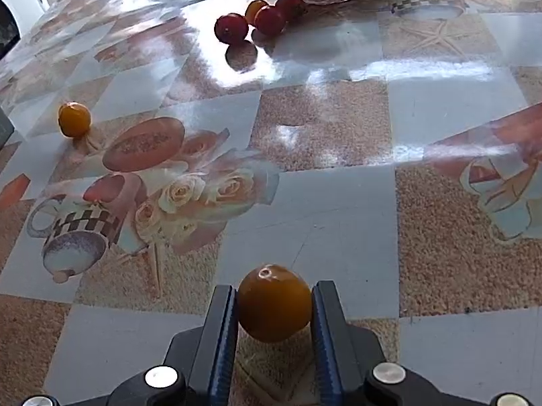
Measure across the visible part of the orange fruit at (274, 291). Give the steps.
True span ≈ 2.3 cm
Edge pixels: (274, 264), (274, 342)
Span in the image = 342 - 264 = 78 px
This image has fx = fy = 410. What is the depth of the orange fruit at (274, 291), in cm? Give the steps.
Distance from the camera = focal length * true span / span in the image = 410 * 2.3 / 78 = 12.1 cm
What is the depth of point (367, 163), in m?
0.16
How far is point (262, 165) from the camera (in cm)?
18.1
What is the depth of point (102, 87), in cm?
28.9
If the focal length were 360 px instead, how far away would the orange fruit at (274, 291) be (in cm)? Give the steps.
Distance from the camera = focal length * true span / span in the image = 360 * 2.3 / 78 = 10.6 cm
